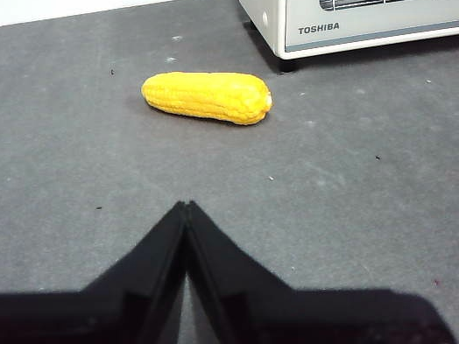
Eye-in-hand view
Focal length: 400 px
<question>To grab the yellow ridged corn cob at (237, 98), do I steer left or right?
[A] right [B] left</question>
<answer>[A]</answer>
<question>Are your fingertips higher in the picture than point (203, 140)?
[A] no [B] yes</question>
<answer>[A]</answer>
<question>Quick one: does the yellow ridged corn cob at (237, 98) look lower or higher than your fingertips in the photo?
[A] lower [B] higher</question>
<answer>[B]</answer>
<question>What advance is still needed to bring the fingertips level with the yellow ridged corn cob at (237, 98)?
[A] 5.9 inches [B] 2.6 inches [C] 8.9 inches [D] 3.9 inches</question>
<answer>[C]</answer>
